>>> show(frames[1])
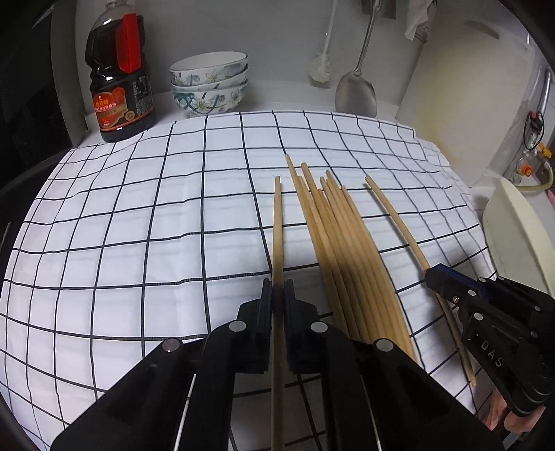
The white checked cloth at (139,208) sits 0.163 meters from the camera.
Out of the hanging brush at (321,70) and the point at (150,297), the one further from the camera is the hanging brush at (321,70).
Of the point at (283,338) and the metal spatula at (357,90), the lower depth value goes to the point at (283,338).
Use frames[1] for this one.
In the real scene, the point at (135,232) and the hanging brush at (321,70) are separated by 0.400 meters, point to point.
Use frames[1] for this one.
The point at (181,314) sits 0.117 meters from the camera.
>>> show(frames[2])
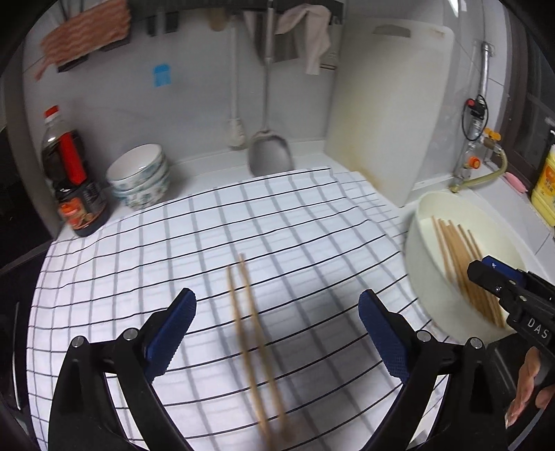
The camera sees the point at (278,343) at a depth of 0.202 meters.
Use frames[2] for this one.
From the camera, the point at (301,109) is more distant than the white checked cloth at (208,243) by 0.148 meters.
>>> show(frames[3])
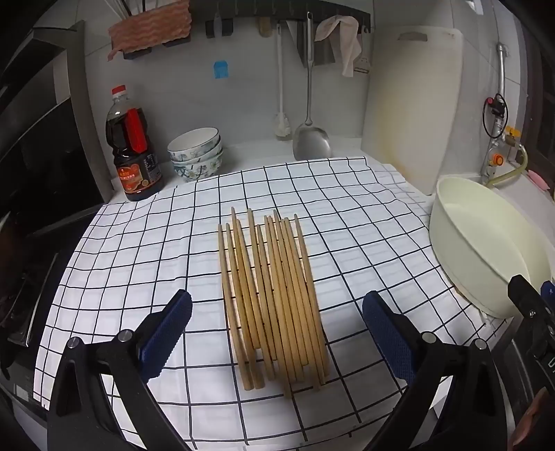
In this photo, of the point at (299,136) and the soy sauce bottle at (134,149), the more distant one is the point at (299,136).
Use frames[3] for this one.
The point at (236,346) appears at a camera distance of 0.181 meters.
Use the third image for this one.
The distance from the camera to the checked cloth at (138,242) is 0.292 meters.
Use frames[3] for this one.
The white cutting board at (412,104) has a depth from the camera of 0.336 meters.
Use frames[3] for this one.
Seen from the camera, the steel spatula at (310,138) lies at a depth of 0.432 meters.
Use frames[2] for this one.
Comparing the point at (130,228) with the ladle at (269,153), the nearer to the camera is the point at (130,228).
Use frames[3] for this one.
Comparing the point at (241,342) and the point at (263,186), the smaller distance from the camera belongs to the point at (241,342).
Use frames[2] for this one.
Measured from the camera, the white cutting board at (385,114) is 0.337 meters away.
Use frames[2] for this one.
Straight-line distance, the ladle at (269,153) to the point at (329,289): 0.271 meters.
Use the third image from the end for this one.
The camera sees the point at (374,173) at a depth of 0.239 meters.
